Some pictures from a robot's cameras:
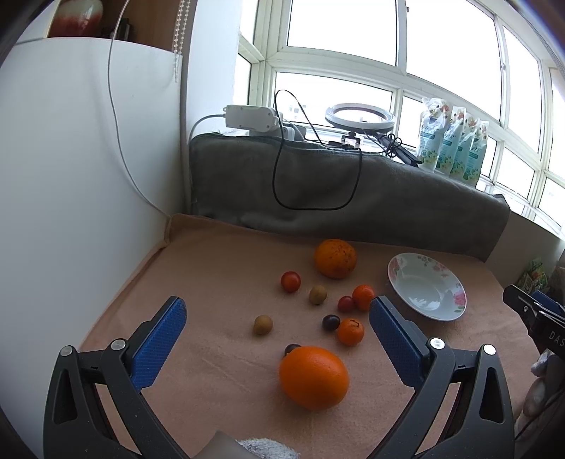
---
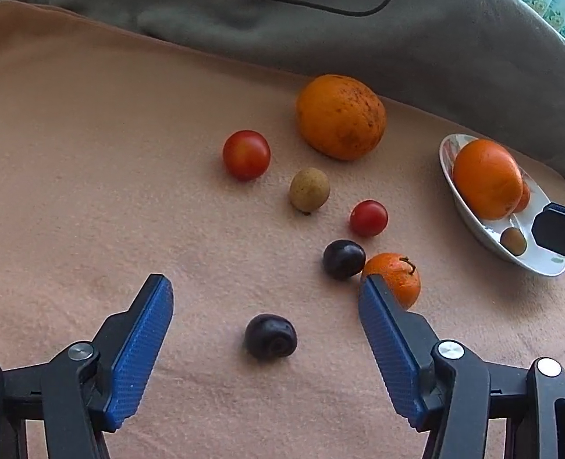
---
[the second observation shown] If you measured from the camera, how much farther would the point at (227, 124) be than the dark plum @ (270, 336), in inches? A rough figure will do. approximately 4 inches
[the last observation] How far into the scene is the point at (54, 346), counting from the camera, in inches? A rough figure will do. approximately 5 inches
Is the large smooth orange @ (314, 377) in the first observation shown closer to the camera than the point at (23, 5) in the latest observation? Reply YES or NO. YES
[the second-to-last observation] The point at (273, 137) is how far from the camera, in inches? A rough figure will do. approximately 15 inches
